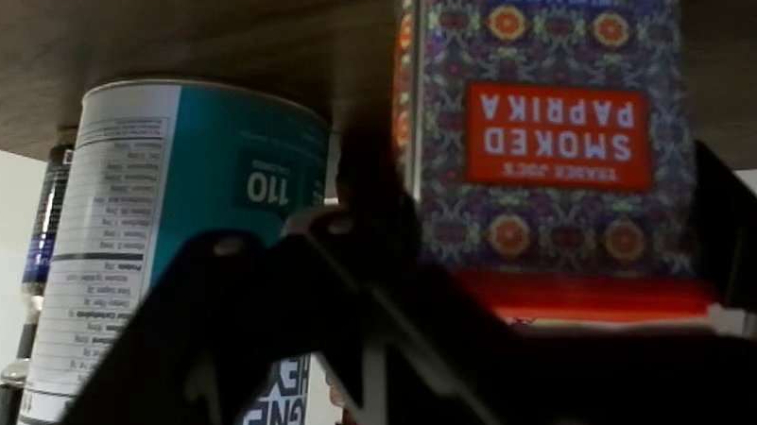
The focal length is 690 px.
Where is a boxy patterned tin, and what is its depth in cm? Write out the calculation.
Position in the image: (541, 135)
Edge pixels: (394, 98), (685, 111)
Size in pixels = √((685 − 394)² + (111 − 98)²) = 291 px
Physical size ≈ 6.0 cm
Distance from the camera = focal length × physical size ÷ size in pixels = 690 × 6.0 ÷ 291 = 14.2 cm
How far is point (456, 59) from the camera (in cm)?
14.2
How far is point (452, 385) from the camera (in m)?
0.079
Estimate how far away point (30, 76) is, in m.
0.259
